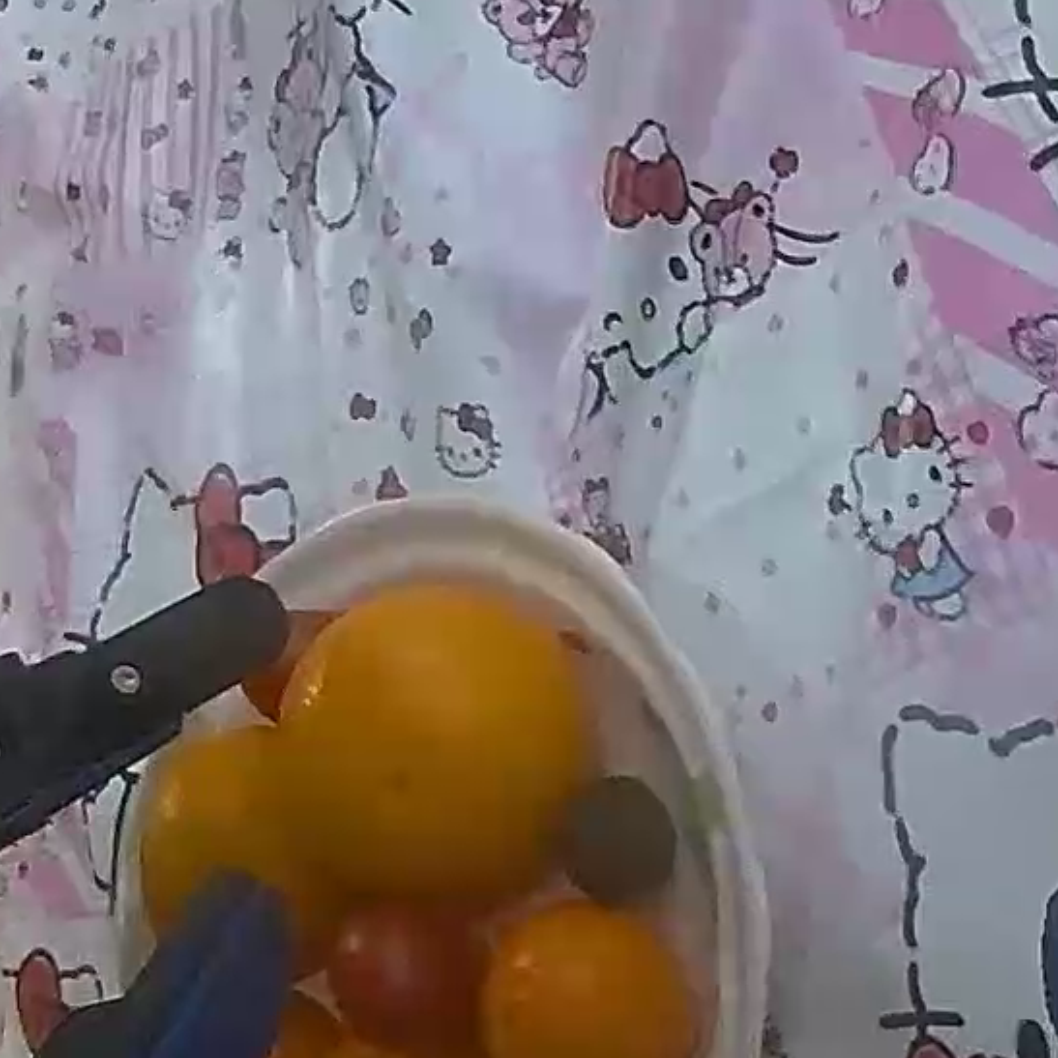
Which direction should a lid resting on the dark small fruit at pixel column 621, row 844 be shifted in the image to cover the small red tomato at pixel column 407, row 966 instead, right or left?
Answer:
Left.
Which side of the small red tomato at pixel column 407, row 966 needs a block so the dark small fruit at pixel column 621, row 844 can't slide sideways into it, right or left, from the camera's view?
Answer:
Right.
